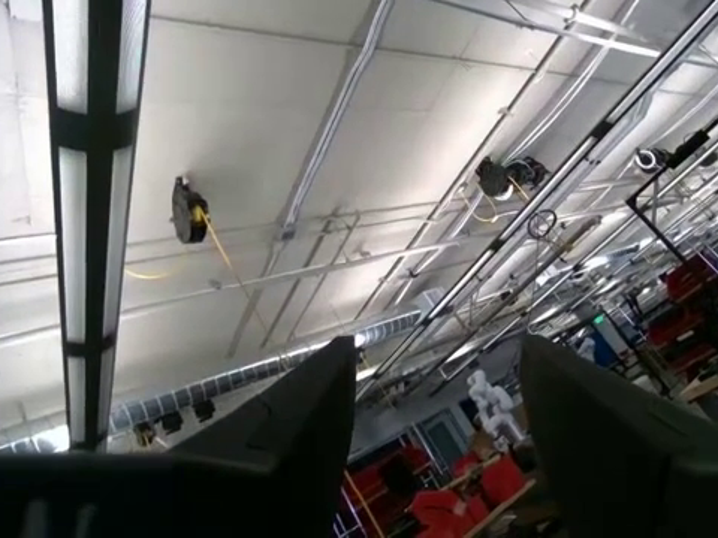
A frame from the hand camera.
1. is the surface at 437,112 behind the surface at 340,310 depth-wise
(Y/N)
N
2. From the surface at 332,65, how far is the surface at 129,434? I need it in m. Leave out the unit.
3.34
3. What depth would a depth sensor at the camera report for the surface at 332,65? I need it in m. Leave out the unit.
2.45
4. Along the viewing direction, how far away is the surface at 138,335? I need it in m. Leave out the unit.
3.47
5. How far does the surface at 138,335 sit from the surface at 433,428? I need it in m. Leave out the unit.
2.90
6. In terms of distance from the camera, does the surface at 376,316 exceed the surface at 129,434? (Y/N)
Y
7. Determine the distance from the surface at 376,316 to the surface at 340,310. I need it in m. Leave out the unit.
0.57
